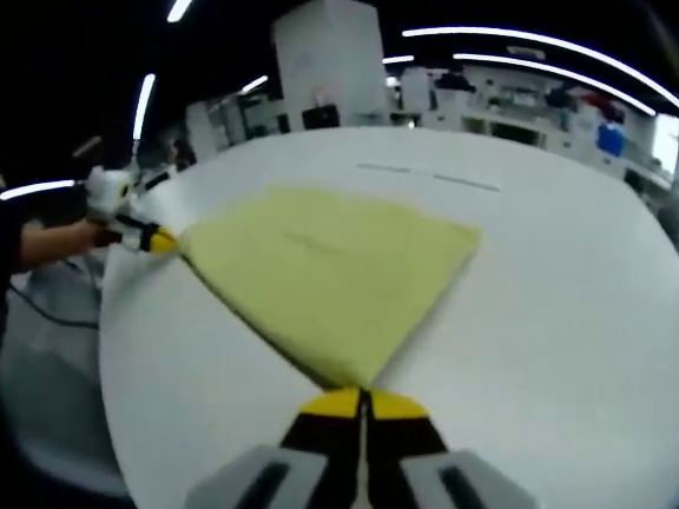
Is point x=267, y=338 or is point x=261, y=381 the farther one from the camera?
point x=267, y=338
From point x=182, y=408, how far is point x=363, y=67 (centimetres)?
342 cm
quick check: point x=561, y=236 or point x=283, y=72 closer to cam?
point x=561, y=236
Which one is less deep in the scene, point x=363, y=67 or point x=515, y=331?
point x=515, y=331
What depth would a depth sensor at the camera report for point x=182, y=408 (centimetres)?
13 cm
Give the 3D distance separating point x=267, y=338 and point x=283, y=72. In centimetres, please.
350 cm
